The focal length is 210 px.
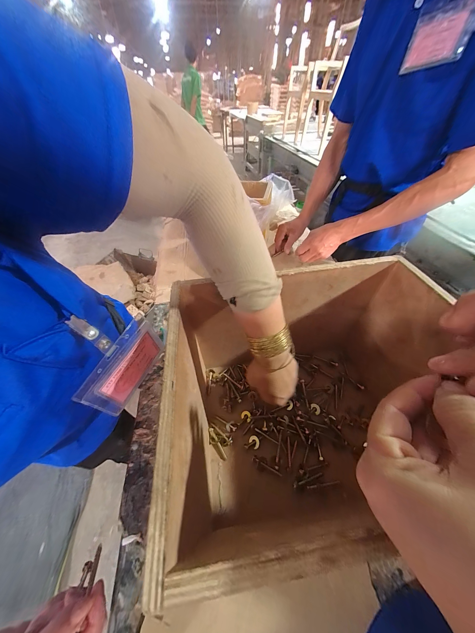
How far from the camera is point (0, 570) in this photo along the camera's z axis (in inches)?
31.74

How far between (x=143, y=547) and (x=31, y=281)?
0.362 meters

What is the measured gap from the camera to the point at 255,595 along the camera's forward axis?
0.250 m

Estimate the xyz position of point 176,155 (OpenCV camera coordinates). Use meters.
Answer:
(-0.044, -0.117, 0.149)

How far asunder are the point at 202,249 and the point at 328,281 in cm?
19.2

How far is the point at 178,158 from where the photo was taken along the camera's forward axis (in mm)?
150

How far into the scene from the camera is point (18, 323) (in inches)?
5.97

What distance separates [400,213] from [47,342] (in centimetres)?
69.8

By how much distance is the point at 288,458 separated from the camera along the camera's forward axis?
1.048 ft

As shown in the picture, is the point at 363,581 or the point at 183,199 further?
the point at 363,581

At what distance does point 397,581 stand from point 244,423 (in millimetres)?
257

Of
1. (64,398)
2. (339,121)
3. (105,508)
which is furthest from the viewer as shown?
(105,508)

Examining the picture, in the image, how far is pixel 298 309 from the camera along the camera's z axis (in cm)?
33.8

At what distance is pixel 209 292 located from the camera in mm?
283

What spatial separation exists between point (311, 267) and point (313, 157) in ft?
8.885

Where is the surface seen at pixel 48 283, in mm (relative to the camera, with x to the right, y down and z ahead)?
(-152, -27, 165)

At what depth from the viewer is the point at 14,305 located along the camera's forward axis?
0.151m

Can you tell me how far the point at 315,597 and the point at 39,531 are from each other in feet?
4.210

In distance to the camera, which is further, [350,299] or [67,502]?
[67,502]

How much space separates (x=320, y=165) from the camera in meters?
0.767

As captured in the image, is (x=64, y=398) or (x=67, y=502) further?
(x=67, y=502)

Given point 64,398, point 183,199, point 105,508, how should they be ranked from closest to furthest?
point 183,199
point 64,398
point 105,508

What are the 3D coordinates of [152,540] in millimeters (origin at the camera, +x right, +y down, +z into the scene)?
(-48, 127, 116)
